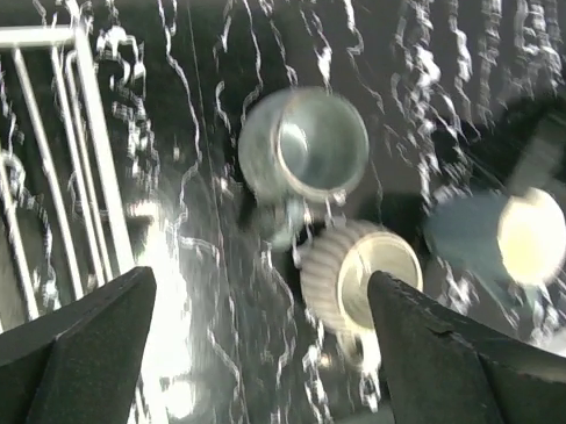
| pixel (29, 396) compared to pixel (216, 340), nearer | pixel (29, 396) |
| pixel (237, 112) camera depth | 0.407 m |
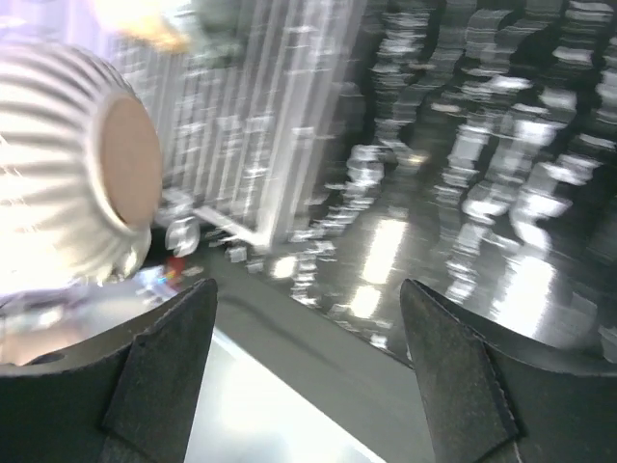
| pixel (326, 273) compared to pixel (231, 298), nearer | pixel (326, 273) |
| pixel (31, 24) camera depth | 0.606 m |
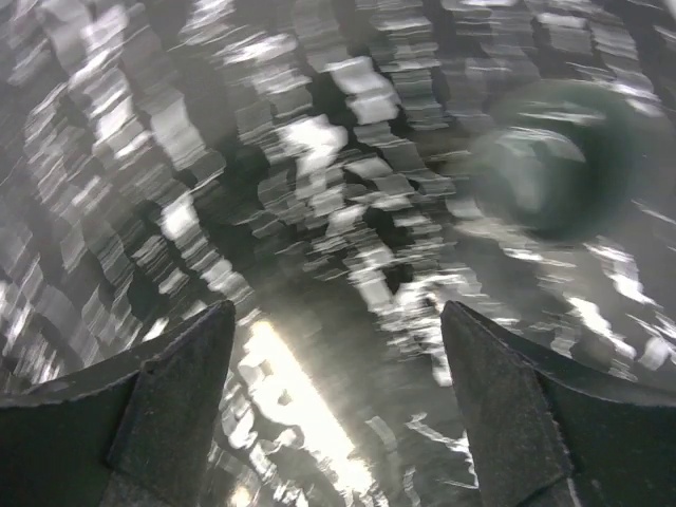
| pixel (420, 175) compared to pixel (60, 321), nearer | pixel (420, 175) |
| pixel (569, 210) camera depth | 0.294 m |
